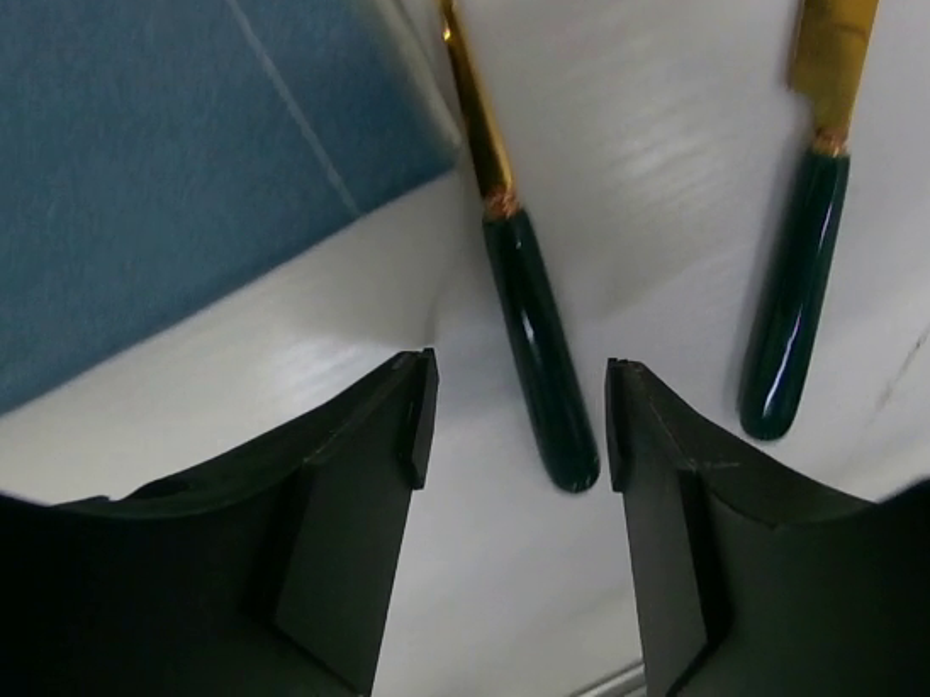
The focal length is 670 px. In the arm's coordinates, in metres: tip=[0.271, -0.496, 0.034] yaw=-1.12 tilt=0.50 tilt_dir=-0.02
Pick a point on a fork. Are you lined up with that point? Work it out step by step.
Fork: pixel (537, 340)
Spot straight below the gripper: (507, 347)
Error right in the picture ~ 0.007 m
Error up in the picture ~ 0.002 m
Picture right, in the arm's axes = (cos(yaw), sin(yaw)) = (cos(-1.12), sin(-1.12)) = (0.436, -0.900)
Picture up, in the arm's axes = (-sin(yaw), cos(yaw)) = (0.900, 0.436)
Move = error right * picture right + error up * picture up = 0.007 * (0.436, -0.900) + 0.002 * (0.900, 0.436) = (0.005, -0.005) m
Goal = tip + move = (0.271, -0.496) + (0.005, -0.005) = (0.276, -0.501) m
Length of the move = sqrt(0.005**2 + (-0.005)**2) = 0.007 m
Lined up (within 0.02 m)? 0.007 < 0.02, so yes
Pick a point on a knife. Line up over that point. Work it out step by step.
Knife: pixel (798, 273)
Spot straight below the gripper: (507, 347)
Error right in the picture ~ 0.071 m
Error up in the picture ~ 0.014 m
Picture right, in the arm's axes = (cos(yaw), sin(yaw)) = (cos(-1.12), sin(-1.12)) = (0.436, -0.900)
Picture up, in the arm's axes = (-sin(yaw), cos(yaw)) = (0.900, 0.436)
Move = error right * picture right + error up * picture up = 0.071 * (0.436, -0.900) + 0.014 * (0.900, 0.436) = (0.044, -0.058) m
Goal = tip + move = (0.271, -0.496) + (0.044, -0.058) = (0.315, -0.554) m
Length of the move = sqrt(0.044**2 + (-0.058)**2) = 0.073 m
Lined up before the move (within 0.02 m)? 0.073 >= 0.02, so no
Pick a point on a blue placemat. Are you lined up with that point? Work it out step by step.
Blue placemat: pixel (172, 104)
Spot straight below the gripper: (507, 347)
Error right in the picture ~ -0.058 m
Error up in the picture ~ 0.061 m
Picture right, in the arm's axes = (cos(yaw), sin(yaw)) = (cos(-1.12), sin(-1.12)) = (0.436, -0.900)
Picture up, in the arm's axes = (-sin(yaw), cos(yaw)) = (0.900, 0.436)
Move = error right * picture right + error up * picture up = -0.058 * (0.436, -0.900) + 0.061 * (0.900, 0.436) = (0.030, 0.079) m
Goal = tip + move = (0.271, -0.496) + (0.030, 0.079) = (0.301, -0.417) m
Length of the move = sqrt(0.030**2 + 0.079**2) = 0.085 m
Lined up (within 0.02 m)? 0.085 >= 0.02, so no
